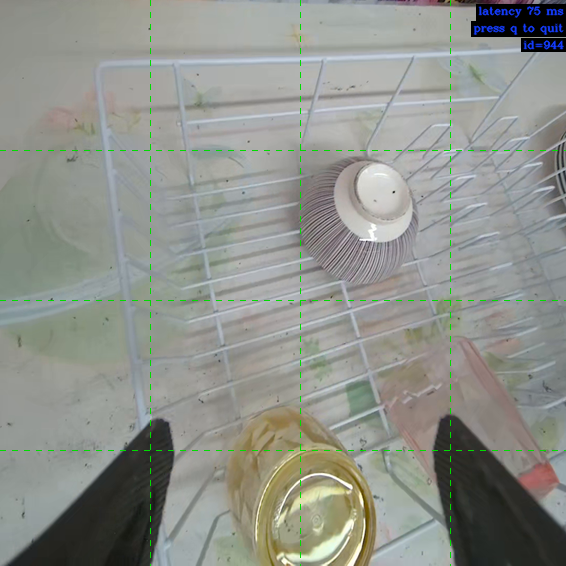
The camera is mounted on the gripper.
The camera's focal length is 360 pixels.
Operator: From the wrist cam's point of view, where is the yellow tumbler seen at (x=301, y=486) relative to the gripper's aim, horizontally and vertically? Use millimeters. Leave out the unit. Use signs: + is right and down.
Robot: -1, +96
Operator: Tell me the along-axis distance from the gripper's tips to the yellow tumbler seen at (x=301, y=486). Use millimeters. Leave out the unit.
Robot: 46
